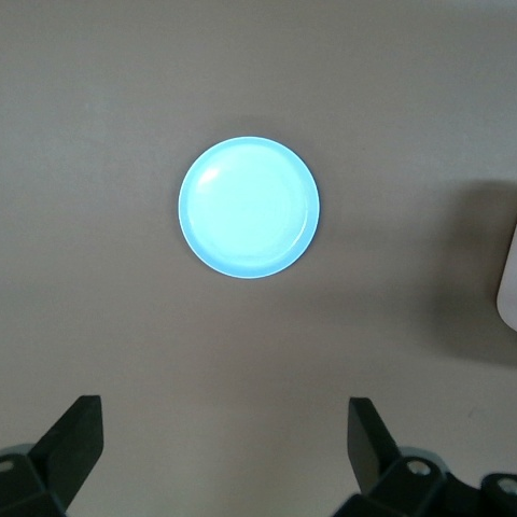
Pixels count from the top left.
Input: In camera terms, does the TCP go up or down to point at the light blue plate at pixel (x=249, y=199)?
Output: up
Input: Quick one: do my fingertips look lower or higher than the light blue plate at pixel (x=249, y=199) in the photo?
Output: lower
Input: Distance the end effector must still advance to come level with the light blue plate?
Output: 41.0 cm
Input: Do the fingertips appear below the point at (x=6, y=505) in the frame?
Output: no
